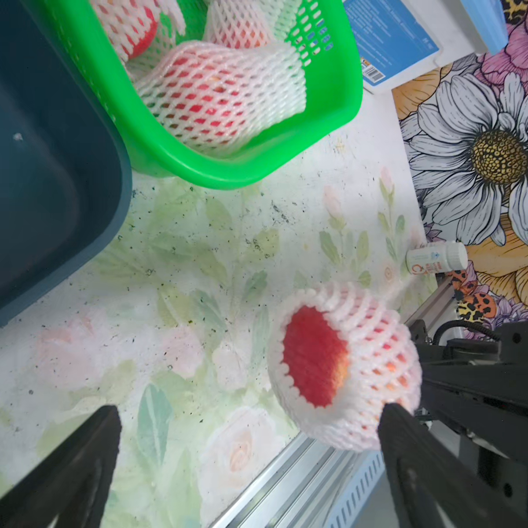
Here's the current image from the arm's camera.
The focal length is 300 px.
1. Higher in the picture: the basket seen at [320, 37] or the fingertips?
In the picture, the basket seen at [320, 37] appears higher than the fingertips.
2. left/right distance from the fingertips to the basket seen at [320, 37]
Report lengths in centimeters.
I'd say 6.6 cm to the right.
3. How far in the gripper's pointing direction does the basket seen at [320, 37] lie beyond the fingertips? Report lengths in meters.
About 0.291 m along the axis.
